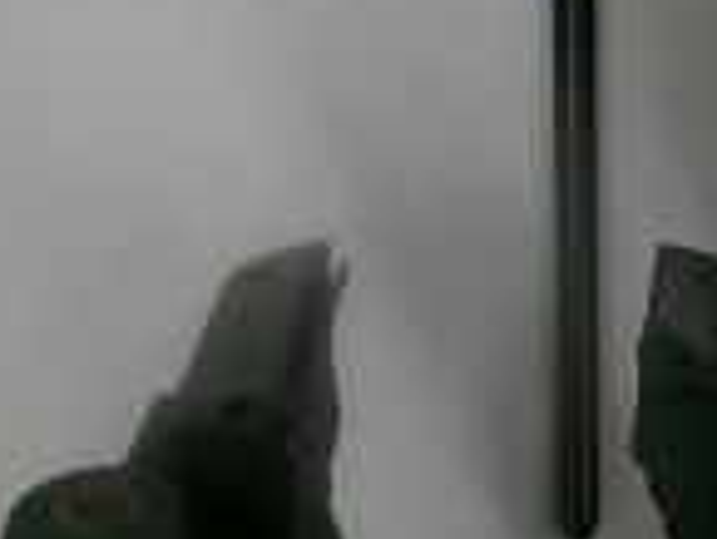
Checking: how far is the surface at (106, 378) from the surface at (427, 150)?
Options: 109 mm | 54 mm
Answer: 54 mm
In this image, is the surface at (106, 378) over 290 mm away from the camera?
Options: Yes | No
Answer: No
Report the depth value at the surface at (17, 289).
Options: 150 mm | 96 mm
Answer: 150 mm
